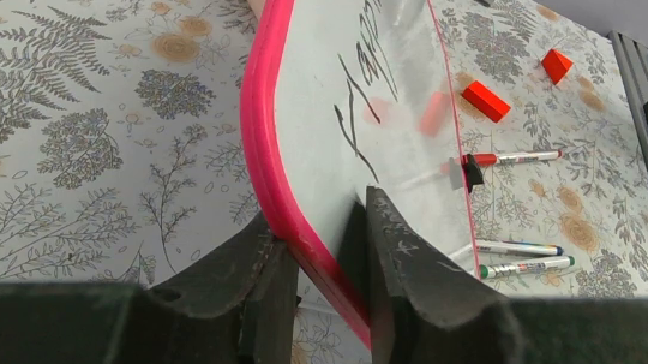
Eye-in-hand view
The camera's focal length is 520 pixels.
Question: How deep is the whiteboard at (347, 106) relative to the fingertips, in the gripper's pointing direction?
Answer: Roughly 3.0 cm.

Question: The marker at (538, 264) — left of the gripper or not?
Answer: no

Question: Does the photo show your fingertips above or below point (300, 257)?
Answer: In the photo, the fingertips are above point (300, 257).

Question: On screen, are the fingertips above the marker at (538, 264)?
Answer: Yes.

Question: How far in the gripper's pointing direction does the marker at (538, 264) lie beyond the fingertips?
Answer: 11.1 cm or so.

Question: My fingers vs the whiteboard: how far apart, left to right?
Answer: Best guess: 0.5 cm to the right.

